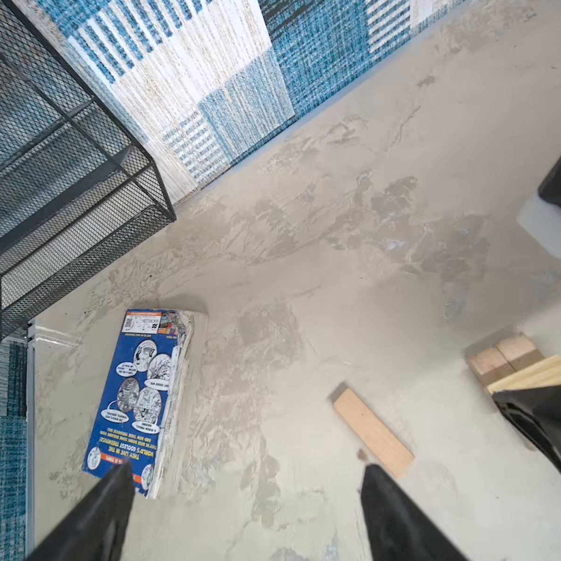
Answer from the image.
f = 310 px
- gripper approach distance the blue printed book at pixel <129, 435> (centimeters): 19.4
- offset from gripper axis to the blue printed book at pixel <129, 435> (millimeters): 137 to the left / 244 down
